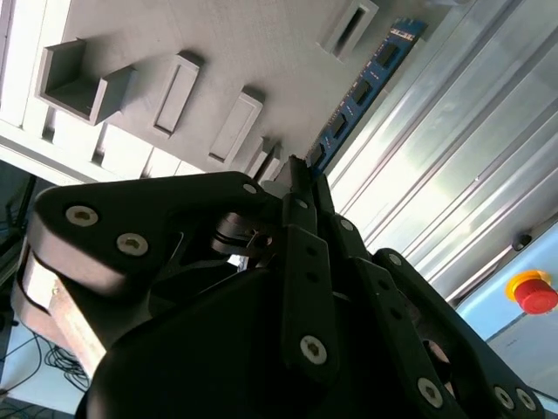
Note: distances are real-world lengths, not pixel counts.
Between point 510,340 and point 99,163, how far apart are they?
416mm

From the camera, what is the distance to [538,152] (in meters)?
0.267

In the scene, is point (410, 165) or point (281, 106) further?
point (410, 165)

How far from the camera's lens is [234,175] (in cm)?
12.0

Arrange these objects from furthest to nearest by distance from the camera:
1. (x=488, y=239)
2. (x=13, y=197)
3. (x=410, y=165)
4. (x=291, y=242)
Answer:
1. (x=13, y=197)
2. (x=488, y=239)
3. (x=410, y=165)
4. (x=291, y=242)

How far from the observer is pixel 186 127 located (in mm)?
255

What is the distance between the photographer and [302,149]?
263 millimetres

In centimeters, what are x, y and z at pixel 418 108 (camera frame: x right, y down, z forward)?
(10.3, -7.1, 25.0)

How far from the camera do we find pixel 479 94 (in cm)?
24.5

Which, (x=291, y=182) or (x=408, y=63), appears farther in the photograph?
(x=408, y=63)

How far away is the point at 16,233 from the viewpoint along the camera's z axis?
3.102 ft

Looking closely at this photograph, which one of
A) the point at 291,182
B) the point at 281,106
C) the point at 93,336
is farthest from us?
the point at 281,106

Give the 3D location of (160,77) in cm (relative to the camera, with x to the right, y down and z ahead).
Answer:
(-8.1, -8.9, 23.7)

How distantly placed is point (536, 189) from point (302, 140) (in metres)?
0.201

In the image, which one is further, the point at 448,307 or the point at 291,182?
the point at 291,182

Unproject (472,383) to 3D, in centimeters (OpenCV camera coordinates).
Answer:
(4.9, 4.5, 8.7)

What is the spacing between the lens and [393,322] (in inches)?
3.24

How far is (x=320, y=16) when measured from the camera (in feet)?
0.705

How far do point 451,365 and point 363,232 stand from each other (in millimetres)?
218

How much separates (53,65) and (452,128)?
27.1 cm

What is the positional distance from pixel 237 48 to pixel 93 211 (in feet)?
0.598

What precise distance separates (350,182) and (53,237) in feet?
0.791

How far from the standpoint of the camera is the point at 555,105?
24.8 cm
